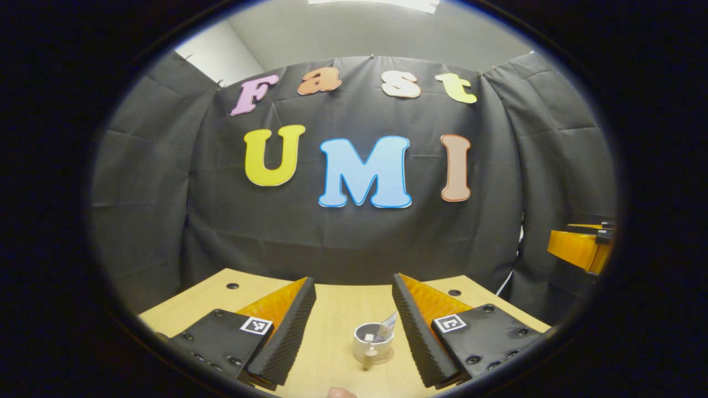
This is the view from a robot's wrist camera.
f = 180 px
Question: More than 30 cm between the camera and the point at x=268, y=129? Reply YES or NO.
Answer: YES

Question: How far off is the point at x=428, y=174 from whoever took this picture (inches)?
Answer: 26.6 in

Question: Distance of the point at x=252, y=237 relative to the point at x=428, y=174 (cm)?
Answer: 83.1 cm

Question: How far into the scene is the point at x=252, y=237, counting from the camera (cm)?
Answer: 70.0 cm

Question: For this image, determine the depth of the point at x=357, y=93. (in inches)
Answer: 27.8 in

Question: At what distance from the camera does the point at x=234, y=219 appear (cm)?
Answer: 70.2 cm

